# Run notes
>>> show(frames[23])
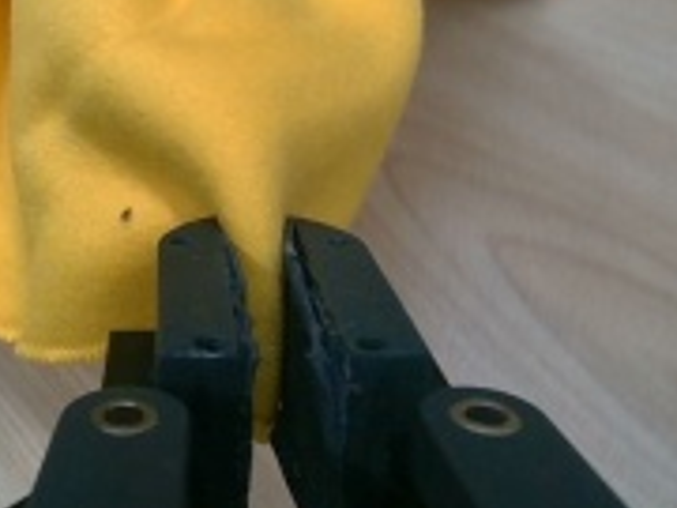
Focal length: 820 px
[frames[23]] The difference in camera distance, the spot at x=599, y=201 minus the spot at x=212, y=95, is 7.4 centimetres.
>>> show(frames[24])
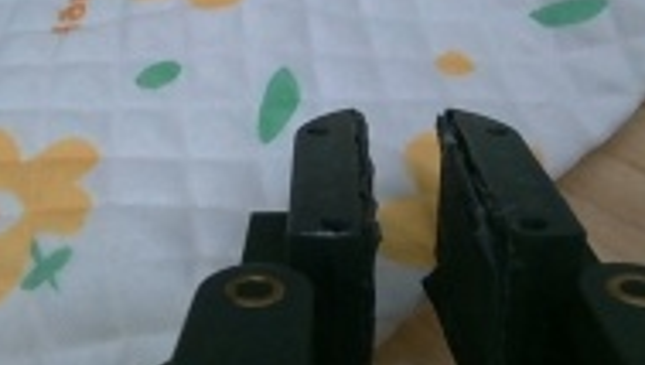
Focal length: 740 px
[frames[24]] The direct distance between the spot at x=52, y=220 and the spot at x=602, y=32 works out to 9.8 centimetres.
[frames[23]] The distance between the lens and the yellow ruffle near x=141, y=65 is 9.3 centimetres.
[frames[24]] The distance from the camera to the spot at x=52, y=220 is 11.1 centimetres.
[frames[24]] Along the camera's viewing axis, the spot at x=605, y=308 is 6.7 centimetres out.
